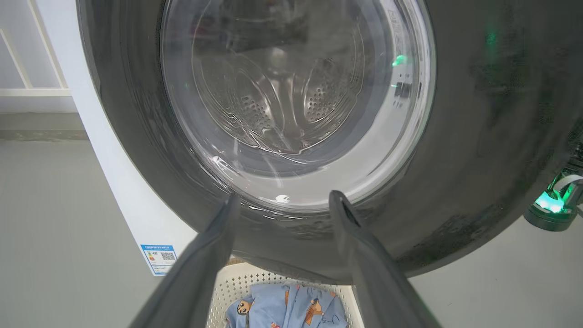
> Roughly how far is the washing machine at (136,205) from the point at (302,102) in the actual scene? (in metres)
0.343 m
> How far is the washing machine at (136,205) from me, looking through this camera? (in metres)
0.394 m
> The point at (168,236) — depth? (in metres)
0.438 m
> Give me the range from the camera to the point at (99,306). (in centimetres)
46.2 cm
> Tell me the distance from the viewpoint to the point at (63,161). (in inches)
36.0 in
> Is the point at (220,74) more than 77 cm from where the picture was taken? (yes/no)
No
